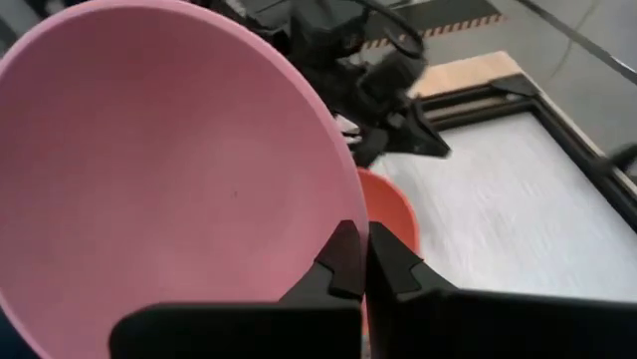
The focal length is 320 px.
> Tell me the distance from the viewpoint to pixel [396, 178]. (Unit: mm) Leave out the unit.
560
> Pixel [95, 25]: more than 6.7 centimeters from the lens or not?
Yep.
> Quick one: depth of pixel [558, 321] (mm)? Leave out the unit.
33
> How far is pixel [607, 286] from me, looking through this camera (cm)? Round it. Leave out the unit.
39
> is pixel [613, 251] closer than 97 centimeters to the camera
Yep.
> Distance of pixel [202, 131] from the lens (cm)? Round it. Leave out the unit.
14
